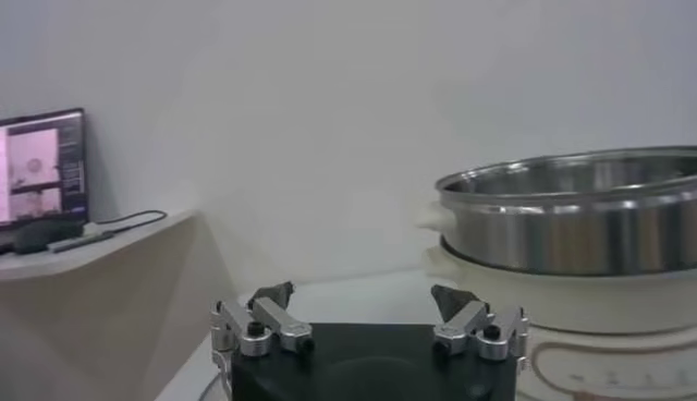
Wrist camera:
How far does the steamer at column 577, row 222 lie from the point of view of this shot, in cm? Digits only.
30.1

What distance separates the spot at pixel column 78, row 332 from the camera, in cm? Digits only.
86.2

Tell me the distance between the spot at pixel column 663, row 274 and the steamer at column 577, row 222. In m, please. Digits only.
0.072

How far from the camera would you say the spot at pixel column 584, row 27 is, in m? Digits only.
0.683

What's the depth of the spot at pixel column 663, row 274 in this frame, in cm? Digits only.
28.2

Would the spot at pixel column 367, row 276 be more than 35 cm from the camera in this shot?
Yes.

